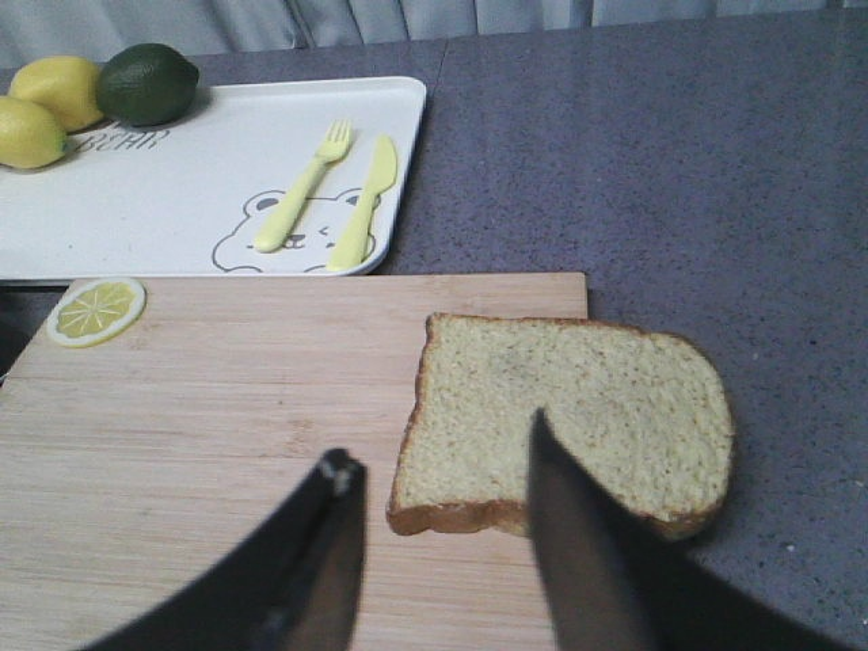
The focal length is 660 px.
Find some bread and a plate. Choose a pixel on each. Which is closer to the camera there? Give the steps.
Bread: pixel (631, 399), depth: about 29.8 cm
Plate: pixel (170, 200), depth: about 51.5 cm
Compare the depths: 29.8 < 51.5
Closer: bread
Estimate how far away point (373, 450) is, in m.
0.318
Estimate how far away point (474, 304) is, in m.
0.374
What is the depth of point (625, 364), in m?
0.312
